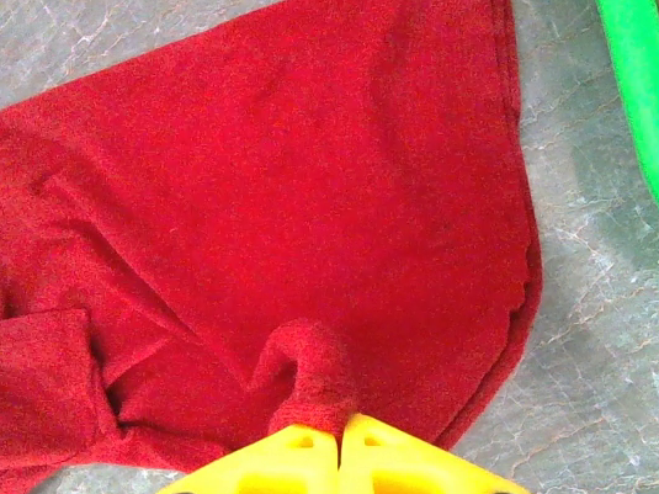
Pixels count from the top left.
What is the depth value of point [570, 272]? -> 256 millimeters.
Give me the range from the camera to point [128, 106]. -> 365 millimeters.
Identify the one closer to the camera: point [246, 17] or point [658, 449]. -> Point [658, 449].
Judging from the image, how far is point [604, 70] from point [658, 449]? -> 199 millimeters.
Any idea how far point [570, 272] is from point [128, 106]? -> 324 millimeters.
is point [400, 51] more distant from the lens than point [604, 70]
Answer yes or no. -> Yes.
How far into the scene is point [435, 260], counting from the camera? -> 277 millimeters.
